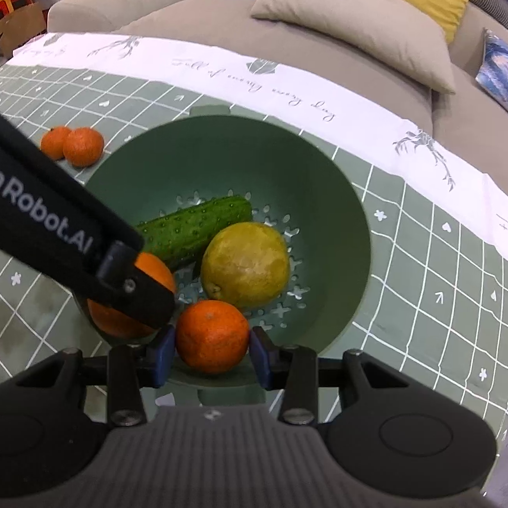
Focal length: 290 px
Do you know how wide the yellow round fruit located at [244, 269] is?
Approximately 5.8 centimeters.
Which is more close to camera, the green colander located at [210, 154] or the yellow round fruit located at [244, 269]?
It looks like the yellow round fruit is nearer.
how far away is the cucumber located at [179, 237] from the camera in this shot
The camera is 19.6 centimeters from the cucumber located at [179, 237].
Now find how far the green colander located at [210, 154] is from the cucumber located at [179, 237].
Around 8.8 centimeters.
